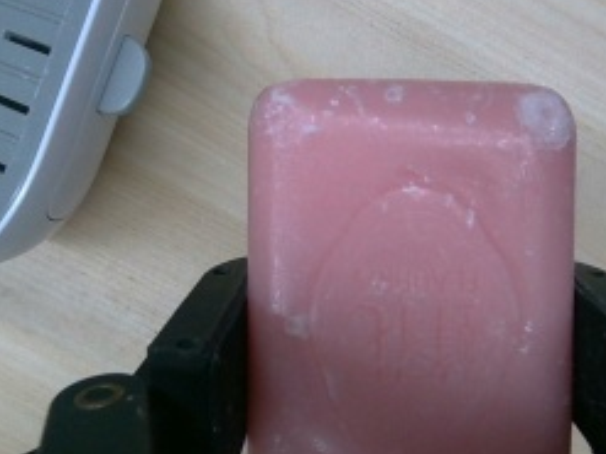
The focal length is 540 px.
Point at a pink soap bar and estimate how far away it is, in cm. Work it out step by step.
Position in the image: (413, 173)
Opposite edges: (251, 317), (570, 317)
Apparent size = 570 - 251 = 319 px
Actual size ≈ 4.8 cm
Distance from the camera = focal length * actual size / apparent size = 540 * 4.8 / 319 = 8.1 cm
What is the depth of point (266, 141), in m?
0.079
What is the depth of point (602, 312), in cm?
7.8
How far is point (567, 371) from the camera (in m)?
0.082
